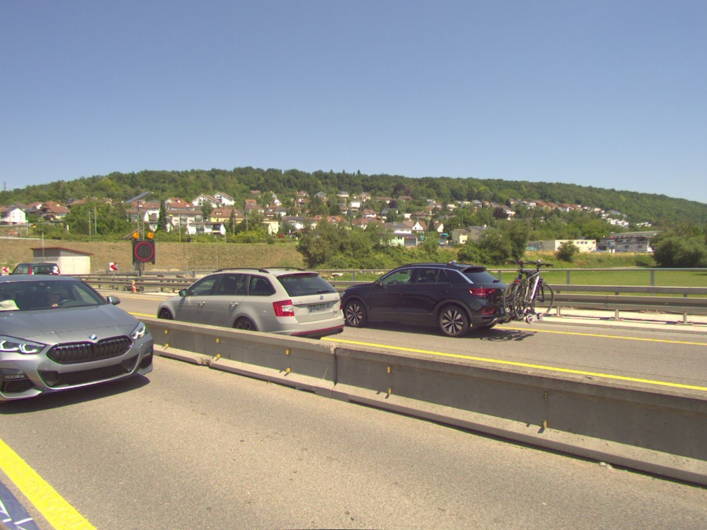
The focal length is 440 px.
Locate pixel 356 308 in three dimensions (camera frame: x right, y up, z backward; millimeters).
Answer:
(44, -731, -7507)

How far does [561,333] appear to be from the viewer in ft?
31.6

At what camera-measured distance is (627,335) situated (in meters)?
9.30

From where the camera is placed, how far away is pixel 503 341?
8693 millimetres

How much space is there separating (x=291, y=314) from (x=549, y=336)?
558 cm

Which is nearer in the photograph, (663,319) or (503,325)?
(503,325)

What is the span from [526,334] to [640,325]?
2.93 metres

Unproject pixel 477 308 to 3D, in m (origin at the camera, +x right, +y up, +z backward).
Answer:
(2.44, -0.83, -8.77)

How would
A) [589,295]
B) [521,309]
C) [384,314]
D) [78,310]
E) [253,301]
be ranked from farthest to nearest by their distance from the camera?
1. [589,295]
2. [384,314]
3. [521,309]
4. [253,301]
5. [78,310]

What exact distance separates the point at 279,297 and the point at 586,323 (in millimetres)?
7777

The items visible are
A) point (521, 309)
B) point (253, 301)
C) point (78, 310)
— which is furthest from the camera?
point (521, 309)

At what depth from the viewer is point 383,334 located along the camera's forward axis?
31.8 feet

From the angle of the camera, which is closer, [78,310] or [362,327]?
[78,310]

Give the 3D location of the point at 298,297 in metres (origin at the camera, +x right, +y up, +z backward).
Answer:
(-0.87, -0.49, -6.85)

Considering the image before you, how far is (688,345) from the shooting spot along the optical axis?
8.11 m

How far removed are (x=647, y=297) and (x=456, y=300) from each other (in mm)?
4826

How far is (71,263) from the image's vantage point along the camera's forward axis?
63.0 meters

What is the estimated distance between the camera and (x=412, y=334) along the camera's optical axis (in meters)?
9.65

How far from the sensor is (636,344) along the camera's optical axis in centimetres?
823

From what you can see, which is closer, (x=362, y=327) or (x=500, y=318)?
(x=362, y=327)

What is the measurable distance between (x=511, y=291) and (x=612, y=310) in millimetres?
5364

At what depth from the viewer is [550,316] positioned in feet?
28.0

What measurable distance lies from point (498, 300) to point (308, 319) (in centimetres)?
391
